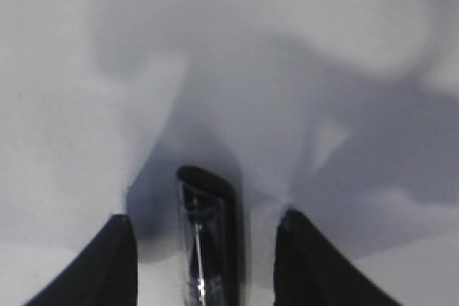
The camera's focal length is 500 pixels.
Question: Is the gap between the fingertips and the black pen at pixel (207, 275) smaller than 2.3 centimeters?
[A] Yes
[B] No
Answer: [A]

